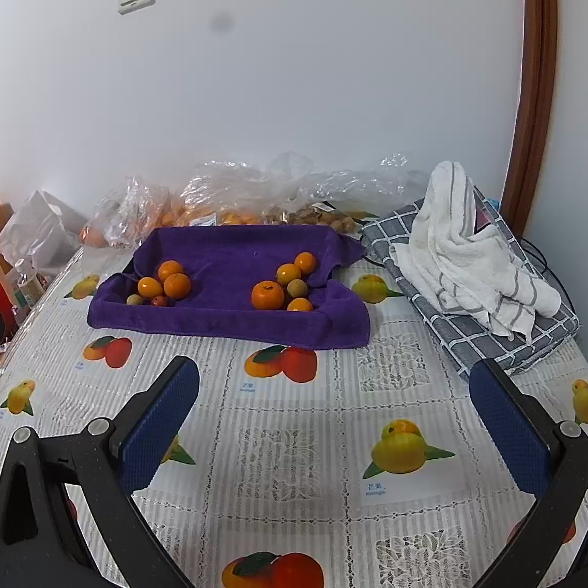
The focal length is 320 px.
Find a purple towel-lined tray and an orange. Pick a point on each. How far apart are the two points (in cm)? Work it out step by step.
Purple towel-lined tray: pixel (226, 260), depth ≈ 50.0 cm
Orange: pixel (266, 297), depth ≈ 39.4 cm
Offset in the image plane ≈ 10.5 cm
Depth offset = 50.0 - 39.4 = 10.6 cm
Straight-line distance = √(offset in the image plane² + depth offset²) = √(10.5² + 10.6²) = 14.9 cm
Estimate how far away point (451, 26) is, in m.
0.442
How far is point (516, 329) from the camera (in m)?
0.338
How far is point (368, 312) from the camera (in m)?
0.419
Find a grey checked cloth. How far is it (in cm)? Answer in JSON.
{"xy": [464, 339], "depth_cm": 34.1}
